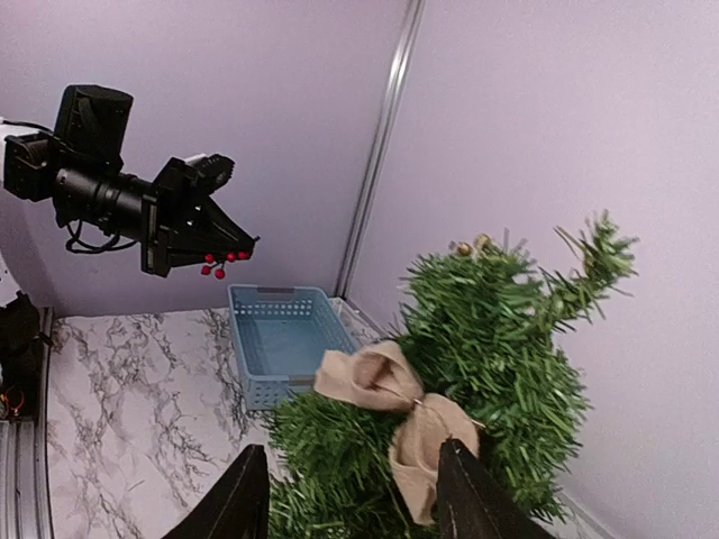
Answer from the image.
* **measured distance point (589, 65) to the bow located at (393, 404):** 64.0 cm
* **closer one (point (374, 93), the bow located at (393, 404)):** the bow located at (393, 404)
* **camera range to point (594, 38):** 48.0 cm
* **larger camera distance point (576, 201) or point (325, 234):** point (325, 234)
* **distance camera to point (265, 61):** 69.4 cm
* **farther one between point (589, 65) and point (543, 119):** point (543, 119)
